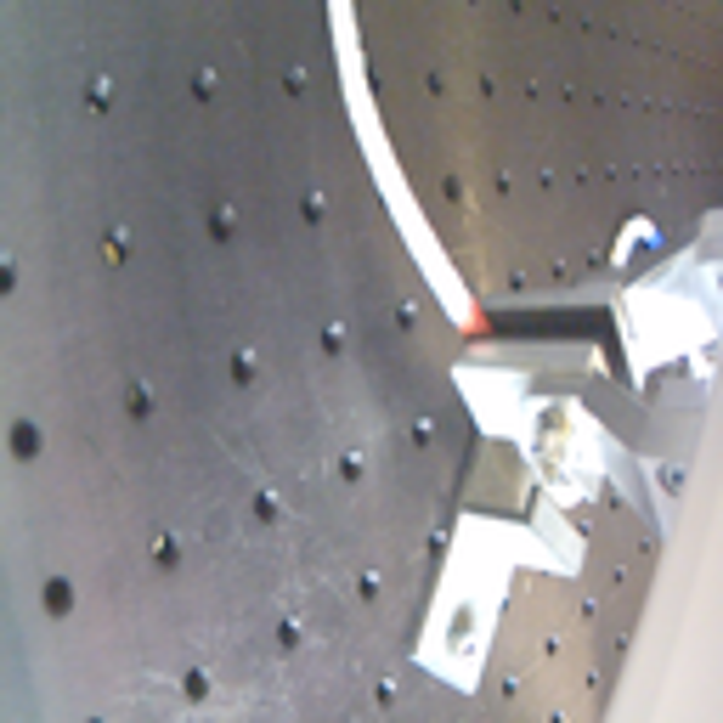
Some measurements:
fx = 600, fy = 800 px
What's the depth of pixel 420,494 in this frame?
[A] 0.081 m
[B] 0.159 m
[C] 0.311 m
B

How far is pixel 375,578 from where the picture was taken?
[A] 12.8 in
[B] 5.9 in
B

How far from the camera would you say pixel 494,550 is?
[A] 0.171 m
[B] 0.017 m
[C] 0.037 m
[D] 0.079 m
A

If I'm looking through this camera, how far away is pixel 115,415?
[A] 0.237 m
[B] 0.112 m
B

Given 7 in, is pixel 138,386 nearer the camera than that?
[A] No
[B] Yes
B

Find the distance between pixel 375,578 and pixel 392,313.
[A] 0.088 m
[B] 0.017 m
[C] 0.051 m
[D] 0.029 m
C

